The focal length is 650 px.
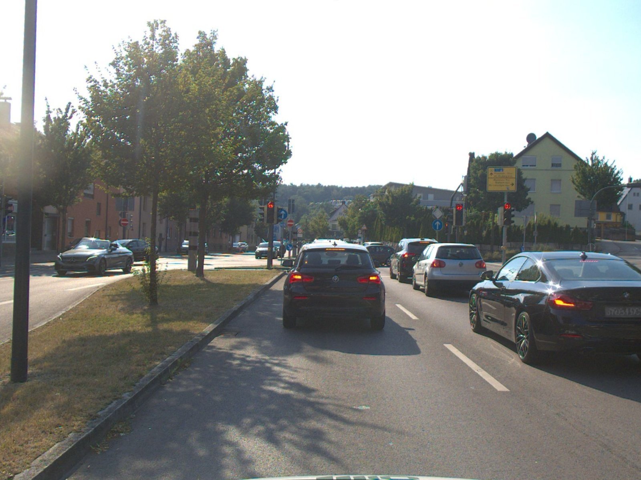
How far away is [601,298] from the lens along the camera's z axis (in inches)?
282

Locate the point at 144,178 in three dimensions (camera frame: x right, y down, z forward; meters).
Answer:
(-3.23, -1.08, 11.91)

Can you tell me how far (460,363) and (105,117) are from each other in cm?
759

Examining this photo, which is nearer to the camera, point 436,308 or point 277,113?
point 436,308

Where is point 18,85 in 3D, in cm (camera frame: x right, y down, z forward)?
(-271, -132, 584)

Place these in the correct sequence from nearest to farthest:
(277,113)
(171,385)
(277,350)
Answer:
(171,385) → (277,350) → (277,113)

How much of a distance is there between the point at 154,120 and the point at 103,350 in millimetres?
4932

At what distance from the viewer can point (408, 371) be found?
765 cm

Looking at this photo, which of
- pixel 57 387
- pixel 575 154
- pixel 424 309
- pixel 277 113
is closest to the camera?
pixel 57 387

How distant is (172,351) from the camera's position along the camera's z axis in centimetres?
809

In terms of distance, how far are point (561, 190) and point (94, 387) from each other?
7467 centimetres

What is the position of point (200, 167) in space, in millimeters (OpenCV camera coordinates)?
(-2281, -1326, 12327)

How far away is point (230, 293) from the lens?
54.4 feet

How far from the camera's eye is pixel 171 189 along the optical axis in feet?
43.0

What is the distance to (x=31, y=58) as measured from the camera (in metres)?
5.99

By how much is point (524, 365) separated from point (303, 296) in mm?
3876

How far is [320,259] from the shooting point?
35.7 ft

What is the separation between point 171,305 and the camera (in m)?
13.2

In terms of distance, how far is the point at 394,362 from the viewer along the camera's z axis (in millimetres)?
8119

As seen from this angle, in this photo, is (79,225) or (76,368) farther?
(79,225)

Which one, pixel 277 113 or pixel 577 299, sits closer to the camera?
pixel 577 299

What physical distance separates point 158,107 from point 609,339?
8.44m

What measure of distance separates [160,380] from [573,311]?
4.63 m
